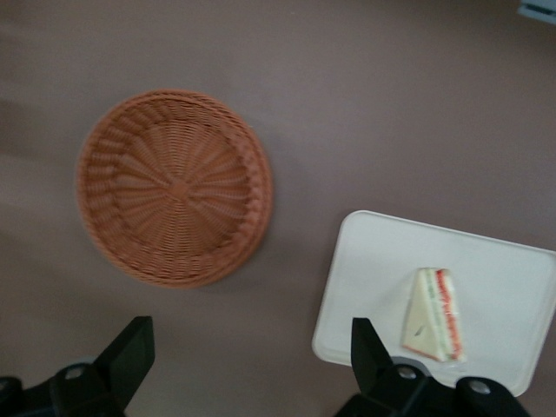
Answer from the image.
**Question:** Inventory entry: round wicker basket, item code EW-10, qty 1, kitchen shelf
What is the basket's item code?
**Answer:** EW-10

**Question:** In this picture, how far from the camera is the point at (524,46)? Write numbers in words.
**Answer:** fifty-one centimetres

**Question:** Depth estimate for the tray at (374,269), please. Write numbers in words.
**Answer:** fifty-six centimetres

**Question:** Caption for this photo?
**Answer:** Wicker basket and sandwich on tray

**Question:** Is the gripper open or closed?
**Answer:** The gripper is open.

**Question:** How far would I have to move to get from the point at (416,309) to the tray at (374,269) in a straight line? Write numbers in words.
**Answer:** ten centimetres

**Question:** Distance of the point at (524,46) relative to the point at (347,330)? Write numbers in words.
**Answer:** fifty-two centimetres

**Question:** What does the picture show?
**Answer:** A robot's black gripper fingers are over a grey-brown surface with a round woven basket and a white tray holding a wedge-shaped sandwich.

